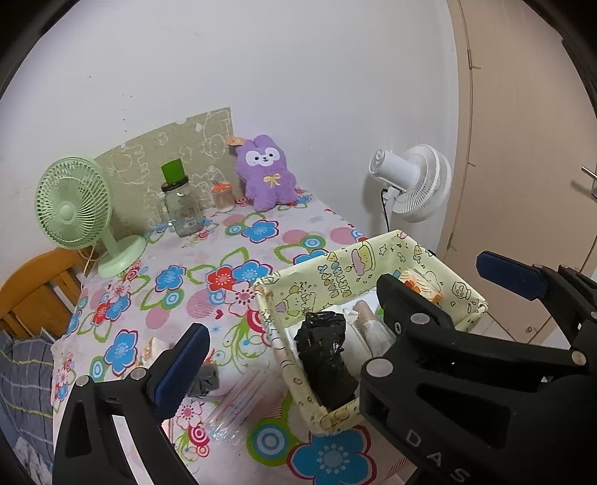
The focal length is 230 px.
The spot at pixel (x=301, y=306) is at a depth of 26.8 cm.
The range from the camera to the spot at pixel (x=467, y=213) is 96.6 cm.
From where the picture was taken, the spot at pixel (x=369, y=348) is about 23.5 cm away.
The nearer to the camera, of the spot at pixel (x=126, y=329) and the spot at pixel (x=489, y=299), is the spot at pixel (x=126, y=329).
